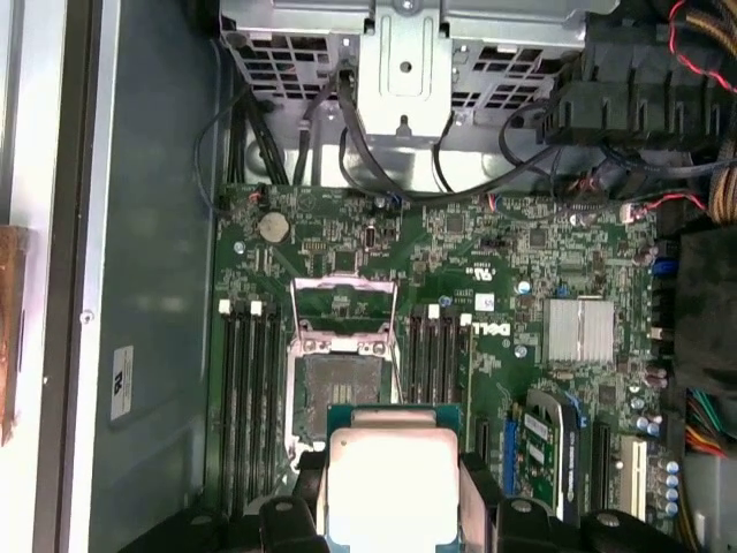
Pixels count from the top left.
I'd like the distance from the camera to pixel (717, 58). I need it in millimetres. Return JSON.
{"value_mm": 238}

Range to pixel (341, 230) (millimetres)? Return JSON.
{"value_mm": 313}

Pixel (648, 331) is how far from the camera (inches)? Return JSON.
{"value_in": 12}

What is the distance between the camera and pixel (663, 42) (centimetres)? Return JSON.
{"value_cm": 24}

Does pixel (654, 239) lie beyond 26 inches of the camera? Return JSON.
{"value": false}

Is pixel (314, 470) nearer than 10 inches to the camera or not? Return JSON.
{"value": true}

